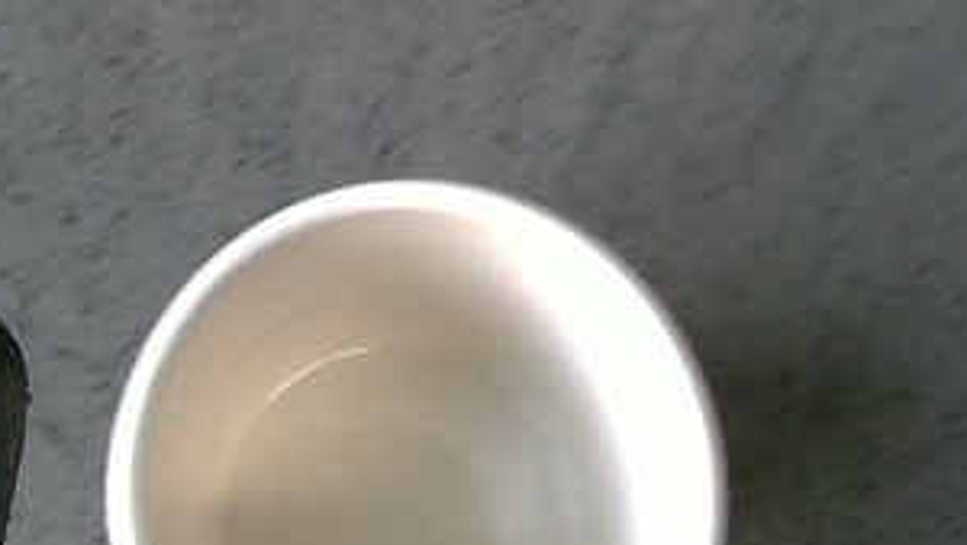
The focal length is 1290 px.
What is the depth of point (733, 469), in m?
0.28
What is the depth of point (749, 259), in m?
0.30
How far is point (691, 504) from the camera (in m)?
0.20
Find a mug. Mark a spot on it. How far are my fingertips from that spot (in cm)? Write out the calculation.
Where the fingertips would meet: at (529, 367), depth ≈ 10.2 cm
Mug: at (414, 478), depth ≈ 27.4 cm
Forward = object depth − fingertip depth = 27.4 − 10.2 = 17.2 cm
Right of the fingertips ≈ -0.9 cm
Down from the fingertips ≈ 6.0 cm
Straight-line distance = √(forward² + right² + down²) = √(17.2² + (-0.9)² + 6.0²) = 18.2 cm
